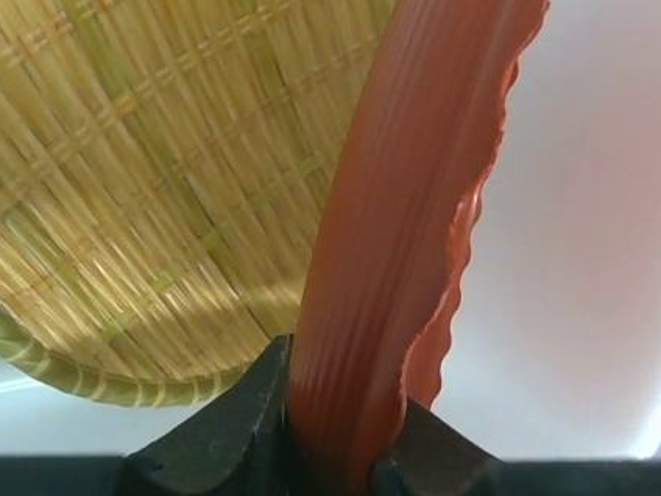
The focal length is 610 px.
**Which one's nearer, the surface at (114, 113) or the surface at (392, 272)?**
The surface at (392, 272).

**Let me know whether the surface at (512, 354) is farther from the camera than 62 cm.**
No.

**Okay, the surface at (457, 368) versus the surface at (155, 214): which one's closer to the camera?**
The surface at (155, 214).

